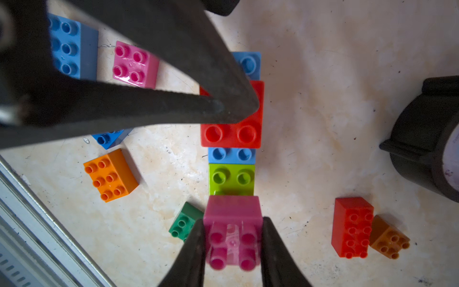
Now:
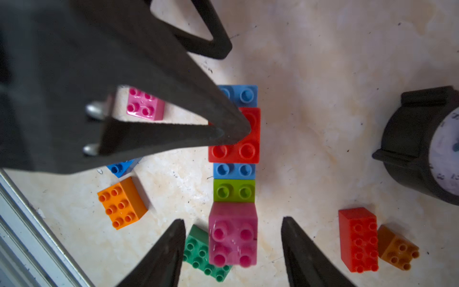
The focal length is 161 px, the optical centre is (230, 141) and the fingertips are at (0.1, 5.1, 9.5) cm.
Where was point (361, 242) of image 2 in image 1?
[355, 230]
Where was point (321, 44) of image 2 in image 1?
[343, 13]
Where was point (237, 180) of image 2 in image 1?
[235, 164]
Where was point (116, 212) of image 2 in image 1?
[104, 184]
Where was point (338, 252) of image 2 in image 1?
[329, 237]
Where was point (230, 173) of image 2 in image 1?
[227, 158]
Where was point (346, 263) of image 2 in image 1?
[336, 249]
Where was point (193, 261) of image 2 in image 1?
[185, 238]
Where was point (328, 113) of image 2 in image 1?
[339, 95]
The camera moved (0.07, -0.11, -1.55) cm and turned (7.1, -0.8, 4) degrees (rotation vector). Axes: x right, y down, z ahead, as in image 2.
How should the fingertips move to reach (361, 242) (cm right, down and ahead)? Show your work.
In image 1: (355, 230)
Lens distortion: small, but non-square pixels can throw off triangulation
Depth ≈ 18.0 cm
Right of the camera ≈ 14.7 cm
Down from the camera ≈ 10.5 cm
From the fingertips = (right, down, depth) − fingertips = (14.7, 10.5, 18.0) − (0.1, 5.1, 9.5) = (14.6, 5.4, 8.5) cm
Between the fingers? no
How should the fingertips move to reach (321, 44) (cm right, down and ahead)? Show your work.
In image 1: (343, 13)
Lens distortion: small
Without the rotation = (343, 13) rotated by (-7.1, 0.8, -4) degrees = (329, 35)
Parallax in y = 35 − 44 = -9 px, too small to triangulate
Depth ≈ 17.9 cm
Right of the camera ≈ 10.1 cm
Down from the camera ≈ -10.0 cm
From the fingertips = (right, down, depth) − fingertips = (10.1, -10.0, 17.9) − (0.1, 5.1, 9.5) = (10.0, -15.1, 8.4) cm
Between the fingers? no
